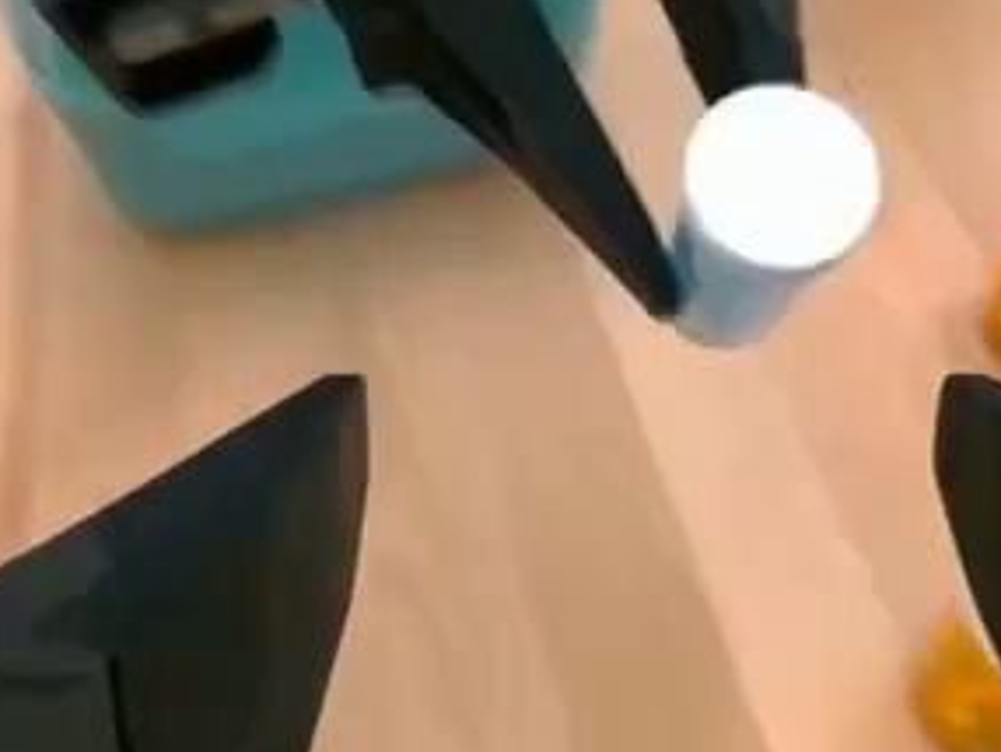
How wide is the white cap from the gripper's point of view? 2.6 cm
